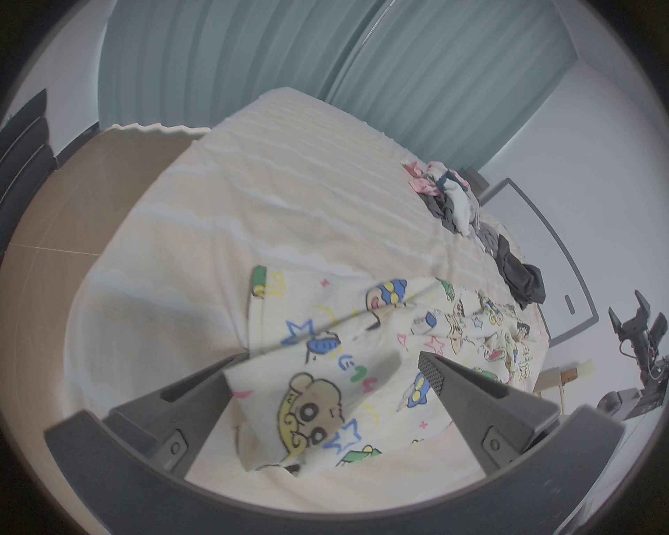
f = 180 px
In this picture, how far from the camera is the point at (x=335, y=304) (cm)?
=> About 13.4 cm
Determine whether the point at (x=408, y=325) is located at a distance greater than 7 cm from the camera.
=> Yes
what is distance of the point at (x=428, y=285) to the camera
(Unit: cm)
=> About 19.3 cm
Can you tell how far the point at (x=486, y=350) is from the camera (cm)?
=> About 20.3 cm
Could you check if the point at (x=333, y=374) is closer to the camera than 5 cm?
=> No
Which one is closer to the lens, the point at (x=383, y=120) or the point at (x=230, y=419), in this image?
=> The point at (x=230, y=419)
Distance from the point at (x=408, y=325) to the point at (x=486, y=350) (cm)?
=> About 19.1 cm
